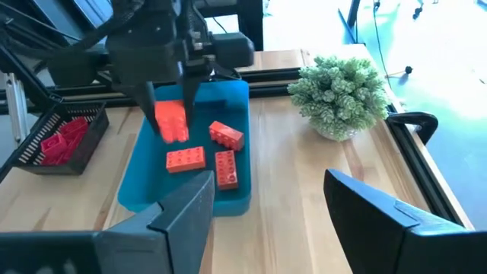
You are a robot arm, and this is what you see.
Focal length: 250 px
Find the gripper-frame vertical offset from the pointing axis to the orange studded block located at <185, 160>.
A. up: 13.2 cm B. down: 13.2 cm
B
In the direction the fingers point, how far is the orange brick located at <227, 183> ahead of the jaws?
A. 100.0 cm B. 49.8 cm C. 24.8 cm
C
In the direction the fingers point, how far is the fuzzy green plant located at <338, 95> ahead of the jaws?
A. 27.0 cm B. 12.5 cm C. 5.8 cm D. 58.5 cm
A
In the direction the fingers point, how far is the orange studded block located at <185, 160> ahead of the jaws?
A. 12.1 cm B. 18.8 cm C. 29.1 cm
C
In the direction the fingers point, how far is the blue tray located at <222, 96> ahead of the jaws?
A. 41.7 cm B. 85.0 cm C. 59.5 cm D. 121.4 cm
A
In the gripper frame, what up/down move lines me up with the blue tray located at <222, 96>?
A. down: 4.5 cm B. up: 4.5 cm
A
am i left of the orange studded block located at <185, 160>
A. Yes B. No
B
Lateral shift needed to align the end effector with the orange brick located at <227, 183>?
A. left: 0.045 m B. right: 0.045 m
A
